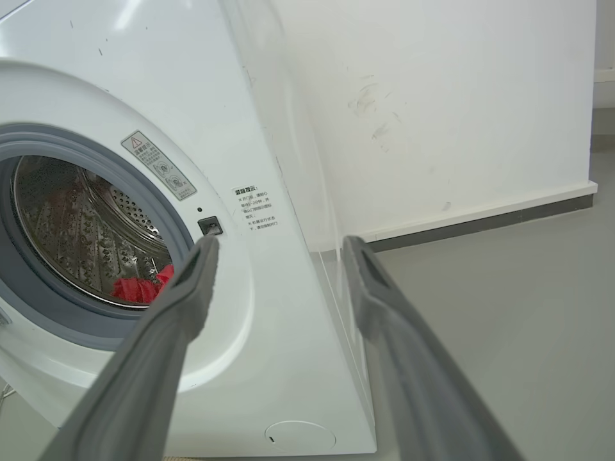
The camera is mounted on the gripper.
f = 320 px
Query: What's the distance from my viewpoint to the spot at 79,356? Answer in a sentence.
Result: The spot at 79,356 appears at a camera distance of 47.5 centimeters.
Query: Is the spot at 75,363 nearer than 100 centimeters to the camera or not? Answer yes or no.
Result: yes
Query: need distance the spot at 154,219 to the spot at 531,32
Answer in a sentence.
Result: Measured point to point, the spot at 154,219 and the spot at 531,32 are 90.4 centimeters apart.
Query: What's the extra depth of the spot at 531,32 beyond the spot at 6,243? Answer in a sentence.
Result: The depth of the spot at 531,32 exceeds that of the spot at 6,243 by 31.7 centimeters.
Query: How far off is the spot at 527,47 from whoever took this picture? Answer in a sentence.
Result: Relative to the camera, the spot at 527,47 sits at a depth of 75.6 centimeters.
Query: I'd like the distance from the camera to the spot at 154,219. Answer in a sentence.
Result: Seen from the camera, the spot at 154,219 lies at a depth of 33.6 centimeters.
Query: How much is the distance from the spot at 527,47 to the spot at 75,363? Answer in a sentence.
Result: Measured in 3D, the distance from the spot at 527,47 to the spot at 75,363 is 113.6 centimeters.
